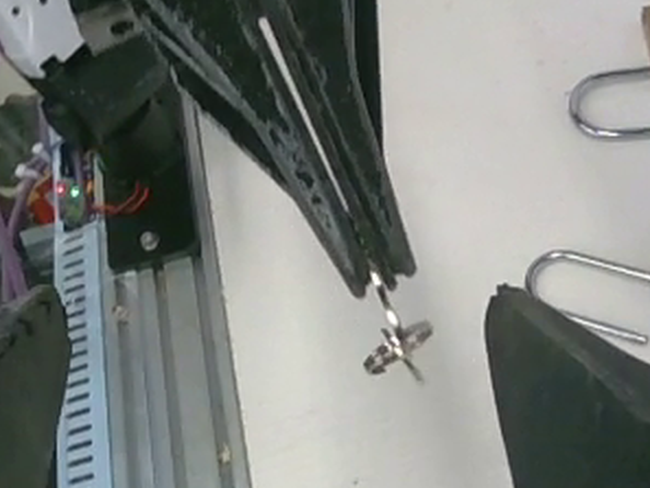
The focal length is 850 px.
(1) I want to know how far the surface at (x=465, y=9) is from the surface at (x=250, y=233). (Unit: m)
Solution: The direct distance between the surface at (x=465, y=9) and the surface at (x=250, y=233) works out to 0.251 metres.
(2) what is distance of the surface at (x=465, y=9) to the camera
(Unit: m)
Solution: The z-distance from the camera to the surface at (x=465, y=9) is 0.676 metres.
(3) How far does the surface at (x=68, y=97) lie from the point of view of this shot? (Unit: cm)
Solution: The estimated depth of the surface at (x=68, y=97) from the camera is 54.4 centimetres.
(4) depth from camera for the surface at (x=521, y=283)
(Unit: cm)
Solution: Seen from the camera, the surface at (x=521, y=283) lies at a depth of 55.1 centimetres.
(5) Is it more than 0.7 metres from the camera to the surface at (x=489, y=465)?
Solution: no
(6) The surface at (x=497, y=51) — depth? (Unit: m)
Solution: Seen from the camera, the surface at (x=497, y=51) lies at a depth of 0.647 metres.
